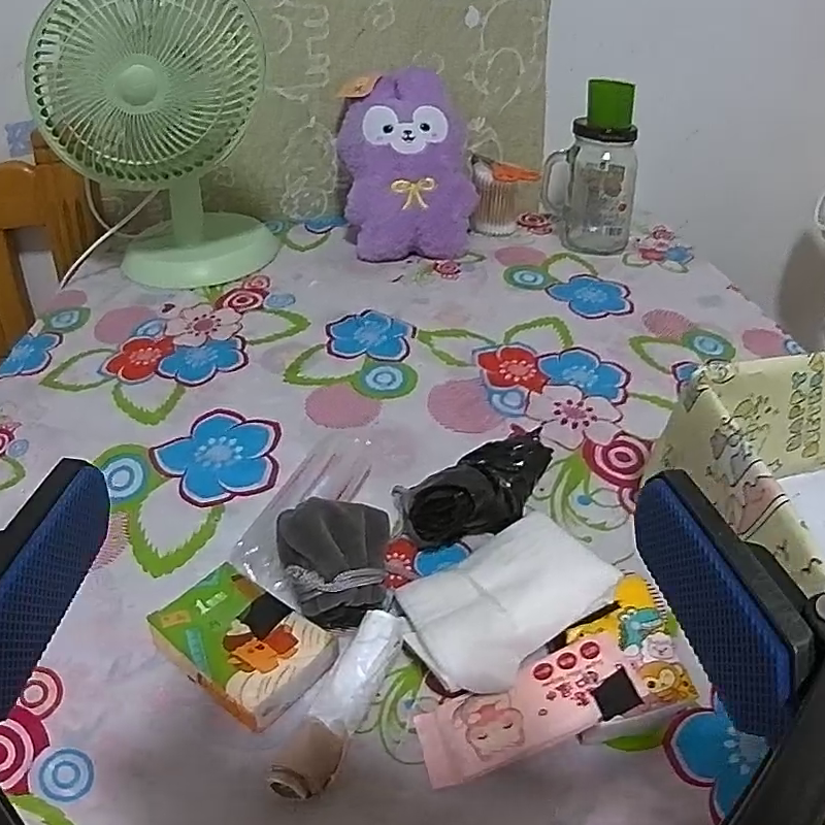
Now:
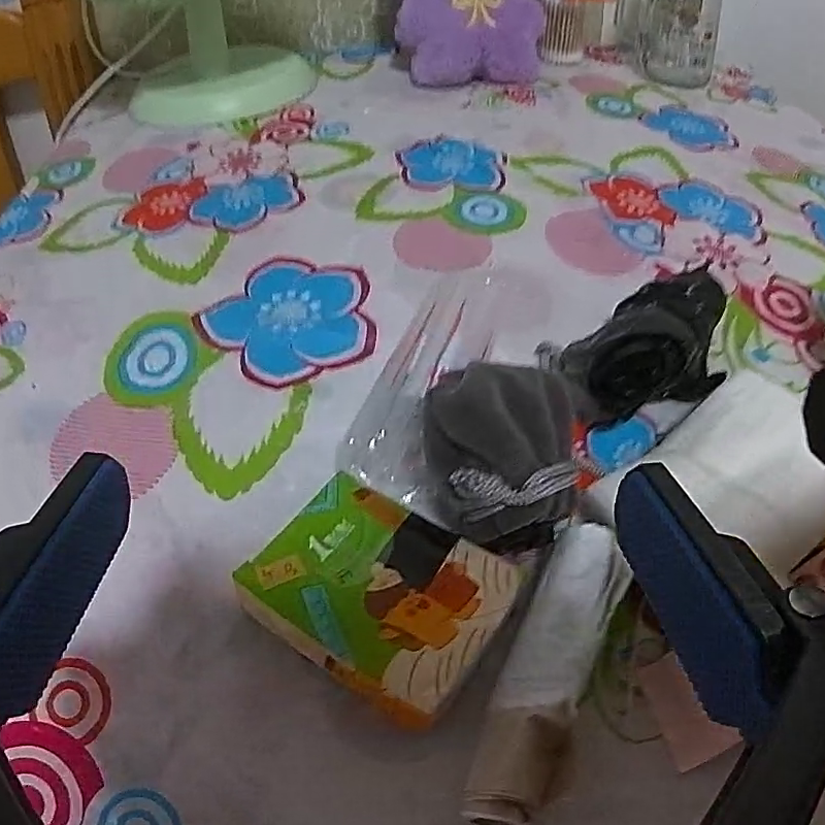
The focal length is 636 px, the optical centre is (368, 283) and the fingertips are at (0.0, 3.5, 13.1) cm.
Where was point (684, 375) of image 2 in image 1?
[485, 516]
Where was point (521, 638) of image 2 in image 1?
[325, 678]
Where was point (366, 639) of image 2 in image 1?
[219, 663]
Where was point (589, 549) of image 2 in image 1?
[376, 626]
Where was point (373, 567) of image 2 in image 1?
[233, 622]
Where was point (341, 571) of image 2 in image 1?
[212, 621]
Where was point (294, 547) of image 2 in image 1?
[186, 605]
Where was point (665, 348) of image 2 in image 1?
[458, 496]
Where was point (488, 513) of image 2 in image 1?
[311, 596]
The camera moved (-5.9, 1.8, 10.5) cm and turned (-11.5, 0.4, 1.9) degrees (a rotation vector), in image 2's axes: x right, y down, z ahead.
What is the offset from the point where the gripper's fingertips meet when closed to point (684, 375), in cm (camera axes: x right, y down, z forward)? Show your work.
Match in image 1: (485, 516)
Lens distortion: too large to triangulate
Depth by eye ≈ 23.4 cm
Right of the camera ≈ 12.8 cm
Down from the camera ≈ 3.8 cm
From the fingertips = (right, down, depth) - fingertips = (12.8, 3.8, 23.4) - (0.0, 3.5, 13.1) = (12.8, 0.3, 10.3) cm
Is that point where the fingertips would close? no
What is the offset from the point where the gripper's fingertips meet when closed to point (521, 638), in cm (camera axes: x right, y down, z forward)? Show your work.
Match in image 1: (325, 678)
Lens distortion: too large to triangulate
Depth by eye ≈ 15.9 cm
Right of the camera ≈ 4.4 cm
Down from the camera ≈ 10.3 cm
From the fingertips = (right, down, depth) - fingertips = (4.4, 10.3, 15.9) - (0.0, 3.5, 13.1) = (4.4, 6.8, 2.8) cm
Is that point where the fingertips would close? no
